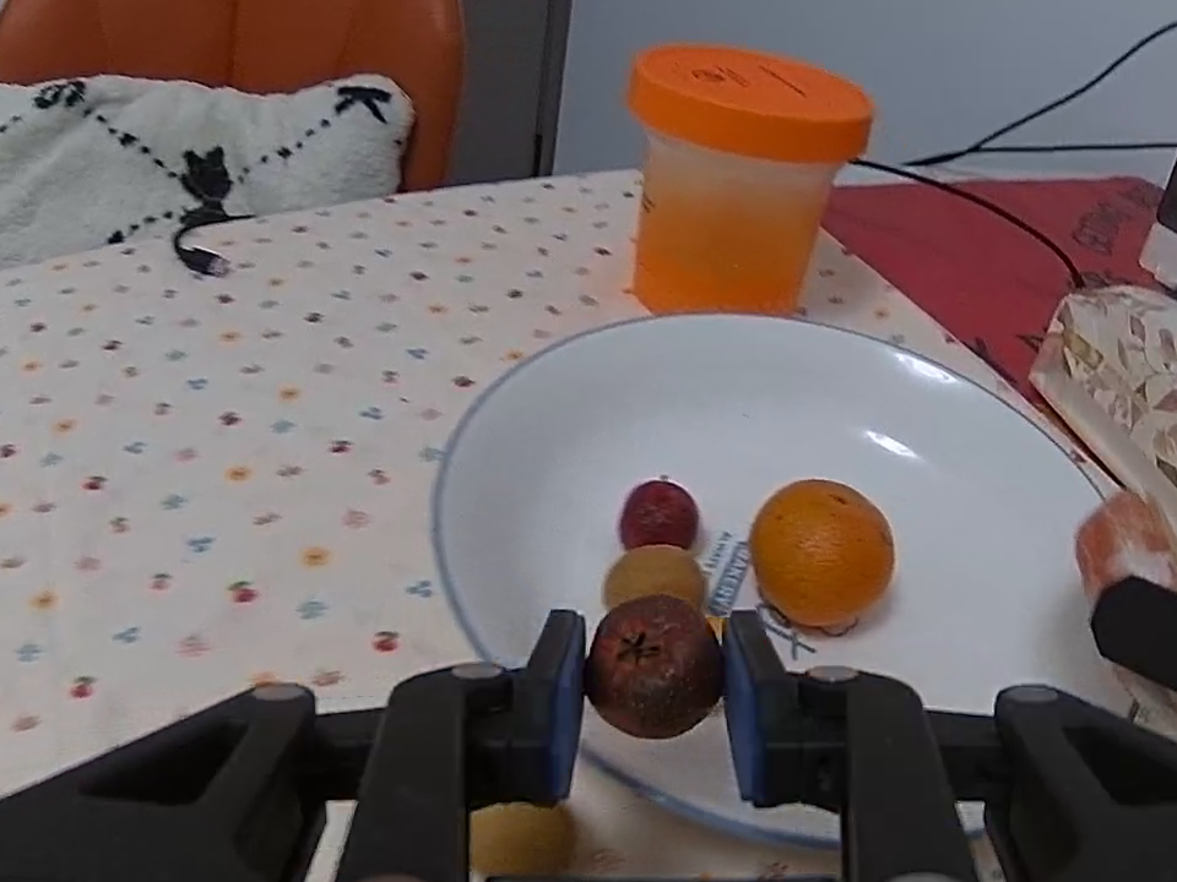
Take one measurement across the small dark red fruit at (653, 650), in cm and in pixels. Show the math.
Physical size ≈ 2.3 cm
Edges: (653, 594), (653, 738)
Apparent size = 738 - 594 = 144 px
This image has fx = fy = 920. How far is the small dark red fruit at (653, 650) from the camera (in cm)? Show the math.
Distance from the camera = focal length · physical size / apparent size = 920 · 2.3 / 144 = 14.7 cm
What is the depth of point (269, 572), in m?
0.245
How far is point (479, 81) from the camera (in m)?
1.638
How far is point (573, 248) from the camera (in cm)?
42.8
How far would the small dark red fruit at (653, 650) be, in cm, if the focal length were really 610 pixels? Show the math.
Distance from the camera = focal length · physical size / apparent size = 610 · 2.3 / 144 = 9.7 cm
